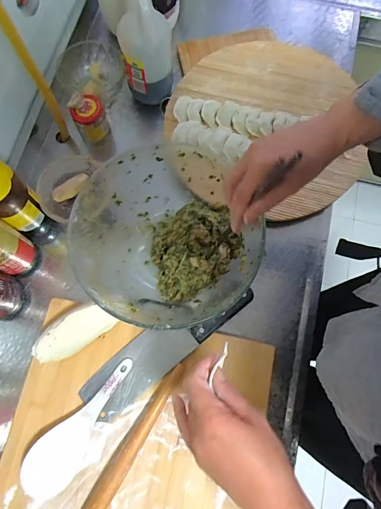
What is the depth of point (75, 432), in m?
0.460
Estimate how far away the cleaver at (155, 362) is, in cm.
50.6
